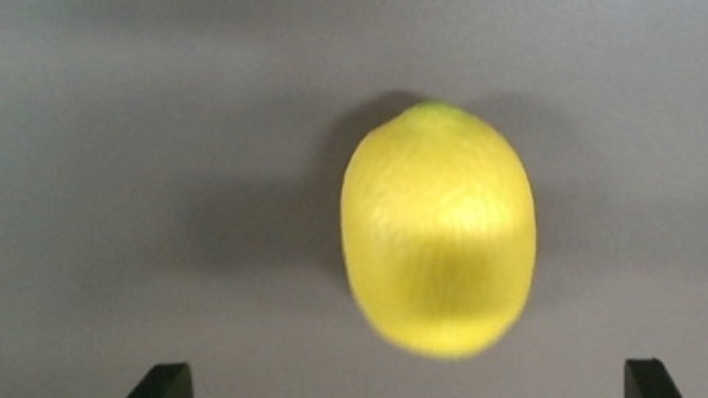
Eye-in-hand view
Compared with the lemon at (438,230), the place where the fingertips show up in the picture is lower.
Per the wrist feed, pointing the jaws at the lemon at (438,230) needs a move up.
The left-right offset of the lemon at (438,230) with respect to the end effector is 0.2 in to the right.
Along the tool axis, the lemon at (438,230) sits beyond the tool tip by 1.4 in.
